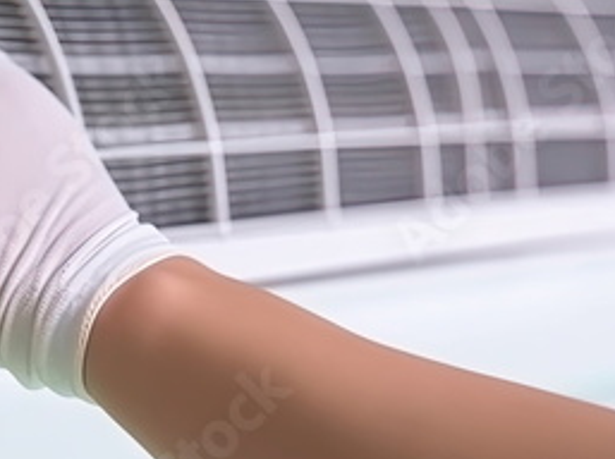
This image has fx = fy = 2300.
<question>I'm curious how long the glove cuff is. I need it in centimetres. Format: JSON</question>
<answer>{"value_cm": 7.2}</answer>
